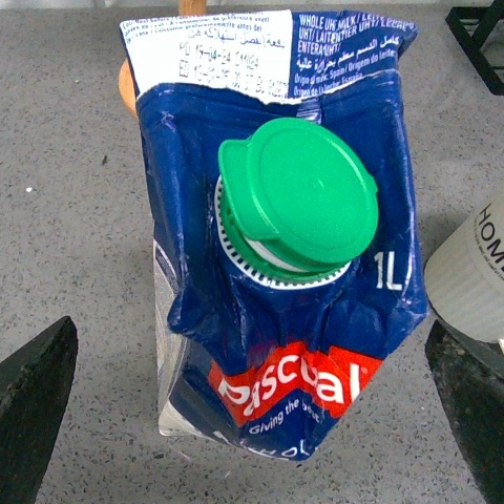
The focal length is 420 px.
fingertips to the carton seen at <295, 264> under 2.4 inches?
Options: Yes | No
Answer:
Yes
